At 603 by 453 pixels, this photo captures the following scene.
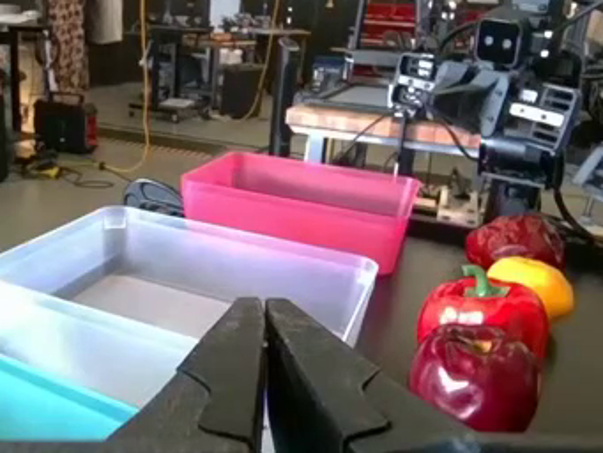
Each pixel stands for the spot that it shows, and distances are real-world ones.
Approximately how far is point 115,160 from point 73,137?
41.7 cm

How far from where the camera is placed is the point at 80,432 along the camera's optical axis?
27.9 cm

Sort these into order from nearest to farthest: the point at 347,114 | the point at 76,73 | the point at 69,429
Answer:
the point at 69,429
the point at 347,114
the point at 76,73

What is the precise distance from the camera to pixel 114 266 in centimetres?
52.9

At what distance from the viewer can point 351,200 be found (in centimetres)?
77.3

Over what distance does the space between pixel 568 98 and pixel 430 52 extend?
0.481 ft

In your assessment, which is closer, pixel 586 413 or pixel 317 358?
pixel 317 358

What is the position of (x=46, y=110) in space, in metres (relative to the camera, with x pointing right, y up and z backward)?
(-1.999, 0.914, -4.260)

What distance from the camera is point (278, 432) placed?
0.091m

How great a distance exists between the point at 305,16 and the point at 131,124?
1.942 metres

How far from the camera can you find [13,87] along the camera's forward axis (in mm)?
4184

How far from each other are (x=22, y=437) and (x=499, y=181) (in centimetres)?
61.6

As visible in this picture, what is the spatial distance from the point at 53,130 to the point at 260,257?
14.216ft

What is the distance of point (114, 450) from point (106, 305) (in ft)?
1.548

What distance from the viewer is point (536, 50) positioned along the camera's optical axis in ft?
1.955

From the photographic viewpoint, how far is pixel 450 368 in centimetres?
37.2

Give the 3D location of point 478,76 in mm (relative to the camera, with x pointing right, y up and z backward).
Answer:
(167, 144, -581)

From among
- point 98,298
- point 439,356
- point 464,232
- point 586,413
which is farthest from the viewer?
point 464,232

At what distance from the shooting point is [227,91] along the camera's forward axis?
19.208 feet

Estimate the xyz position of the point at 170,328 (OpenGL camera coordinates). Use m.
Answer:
(-0.107, -0.082, -0.455)

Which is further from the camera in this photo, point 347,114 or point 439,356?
point 347,114

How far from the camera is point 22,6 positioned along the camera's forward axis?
4.151 meters
